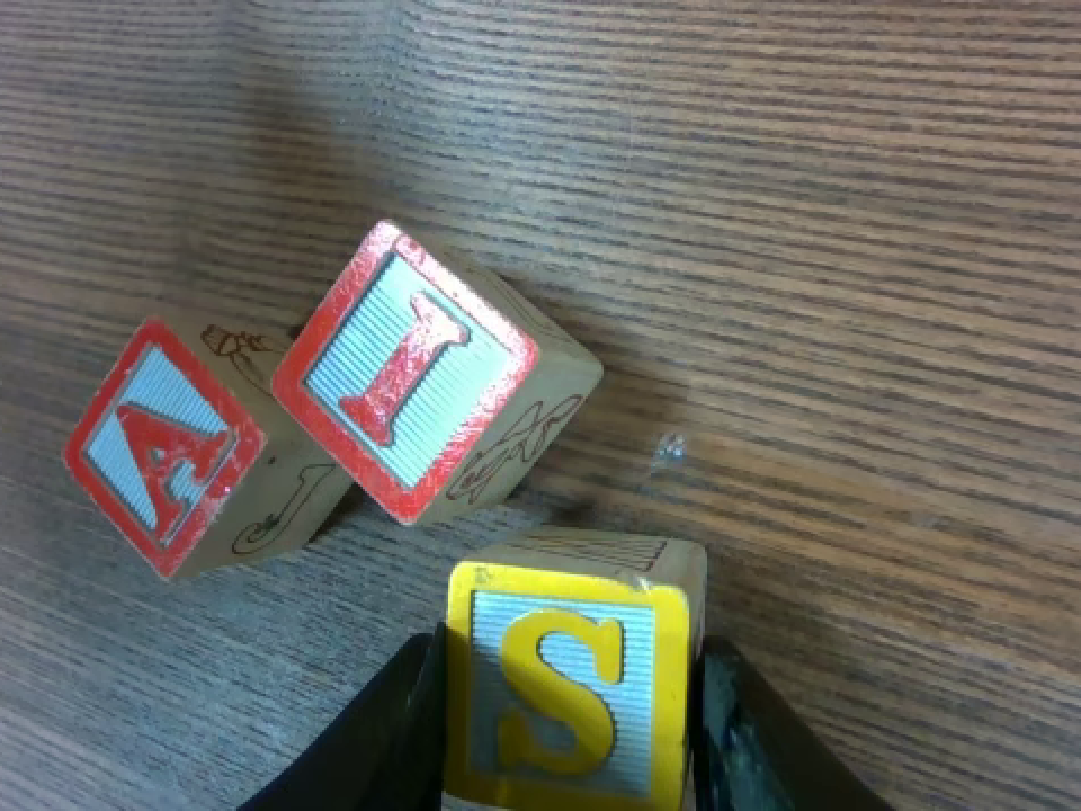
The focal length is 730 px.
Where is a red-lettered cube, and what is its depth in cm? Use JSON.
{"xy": [201, 469], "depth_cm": 10.5}
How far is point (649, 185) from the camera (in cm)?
11.5
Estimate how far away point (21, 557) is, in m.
0.157
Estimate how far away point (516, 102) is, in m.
0.123
